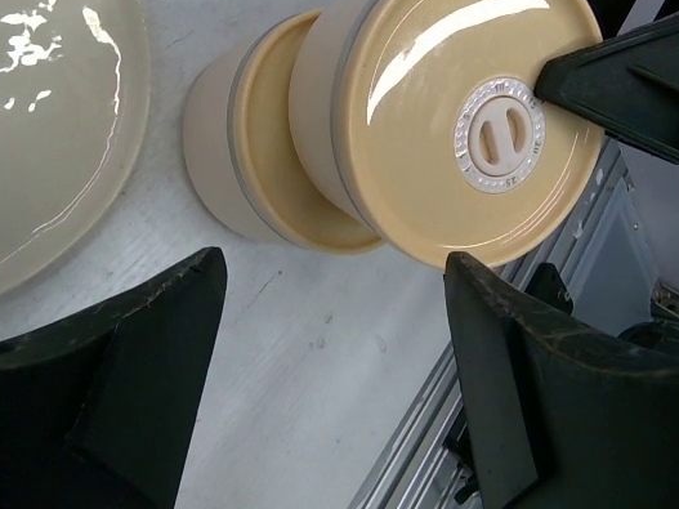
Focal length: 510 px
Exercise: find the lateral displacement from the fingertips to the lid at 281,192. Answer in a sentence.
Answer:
The arm's lateral step to align the jaws with the lid at 281,192 is 25 mm to the left.
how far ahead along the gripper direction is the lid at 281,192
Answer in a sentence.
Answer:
The forward offset of the lid at 281,192 from the gripper's fingertips along the gripper's axis is 59 mm.
